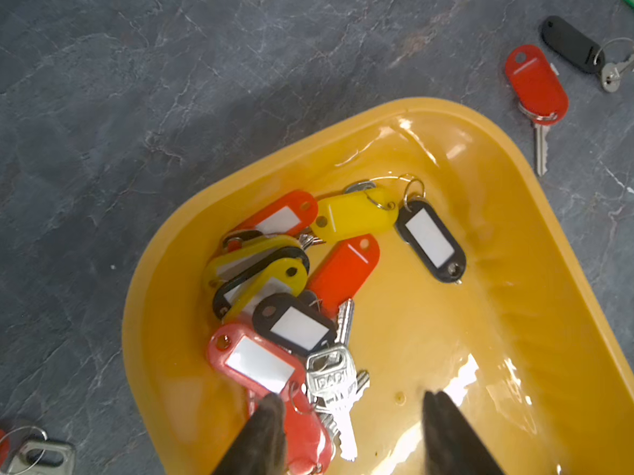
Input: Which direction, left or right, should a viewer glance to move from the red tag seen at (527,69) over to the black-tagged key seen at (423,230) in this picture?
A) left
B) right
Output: A
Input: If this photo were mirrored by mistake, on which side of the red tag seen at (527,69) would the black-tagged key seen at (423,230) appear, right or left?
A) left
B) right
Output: B
